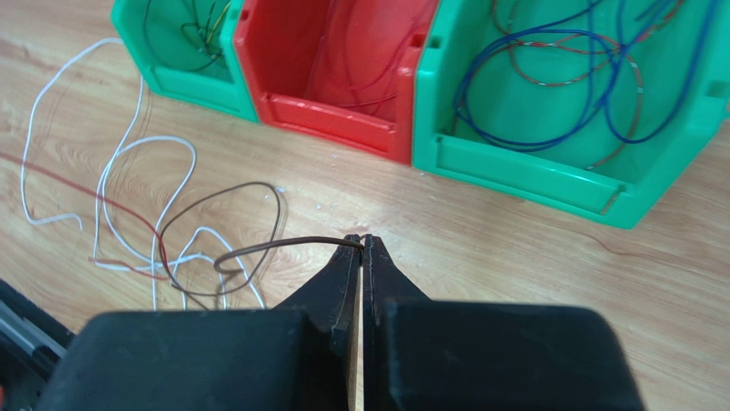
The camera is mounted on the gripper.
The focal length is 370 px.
camera proximity the red bin near column 329, row 119 vs the green bin near column 171, row 73 = red bin
the spot at pixel column 130, row 272 depth (mm) = 349
the spot at pixel column 417, row 136 depth value (mm) = 208
